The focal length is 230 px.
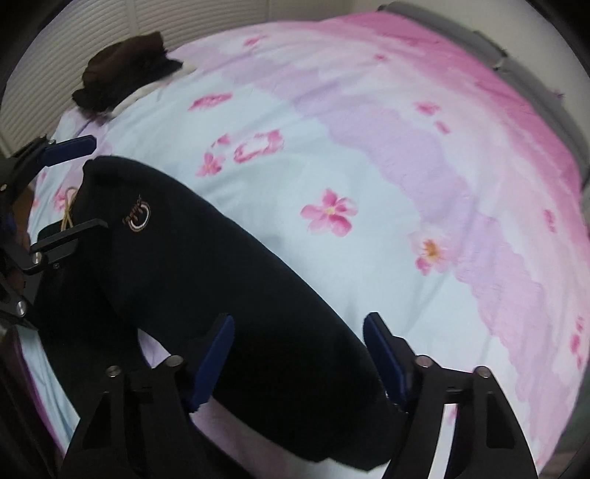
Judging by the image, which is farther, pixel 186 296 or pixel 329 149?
pixel 329 149

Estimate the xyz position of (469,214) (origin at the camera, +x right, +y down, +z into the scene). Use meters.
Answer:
(0.232, -0.053, 0.240)

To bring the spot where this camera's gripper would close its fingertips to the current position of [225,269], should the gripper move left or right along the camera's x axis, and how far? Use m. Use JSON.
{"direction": "left", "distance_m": 0.063}

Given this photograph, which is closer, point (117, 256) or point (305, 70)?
point (117, 256)

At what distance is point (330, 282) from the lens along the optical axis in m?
0.193

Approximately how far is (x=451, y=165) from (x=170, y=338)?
40.7cm

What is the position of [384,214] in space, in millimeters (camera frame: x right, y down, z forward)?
(87, -39, 215)

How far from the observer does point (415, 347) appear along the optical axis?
186 millimetres

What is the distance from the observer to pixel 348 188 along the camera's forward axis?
0.223m

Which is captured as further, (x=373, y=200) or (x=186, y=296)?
(x=373, y=200)

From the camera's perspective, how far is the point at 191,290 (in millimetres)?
189

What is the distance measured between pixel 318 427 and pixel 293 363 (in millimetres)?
59

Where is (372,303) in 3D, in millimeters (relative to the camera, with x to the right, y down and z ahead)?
(67, 44, 192)

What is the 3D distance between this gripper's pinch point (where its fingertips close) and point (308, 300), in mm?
39

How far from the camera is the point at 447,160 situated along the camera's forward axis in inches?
10.08

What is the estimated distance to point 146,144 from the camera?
0.896 ft

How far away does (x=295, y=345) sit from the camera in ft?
0.519

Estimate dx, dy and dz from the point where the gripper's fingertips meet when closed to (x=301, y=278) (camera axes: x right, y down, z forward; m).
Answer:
(0.001, -0.017, 0.051)

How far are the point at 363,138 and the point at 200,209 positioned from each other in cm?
21.5

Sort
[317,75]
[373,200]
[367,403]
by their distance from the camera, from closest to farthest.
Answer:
[367,403]
[373,200]
[317,75]

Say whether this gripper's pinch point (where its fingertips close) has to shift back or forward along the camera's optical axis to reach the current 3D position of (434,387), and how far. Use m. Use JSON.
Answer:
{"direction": "back", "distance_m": 0.074}

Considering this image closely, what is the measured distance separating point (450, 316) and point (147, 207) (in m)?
0.363

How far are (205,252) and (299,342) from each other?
11.2cm

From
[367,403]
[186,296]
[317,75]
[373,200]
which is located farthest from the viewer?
[317,75]

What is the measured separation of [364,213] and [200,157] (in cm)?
21.5

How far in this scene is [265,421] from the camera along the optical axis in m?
0.148

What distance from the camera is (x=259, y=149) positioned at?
10.05 inches
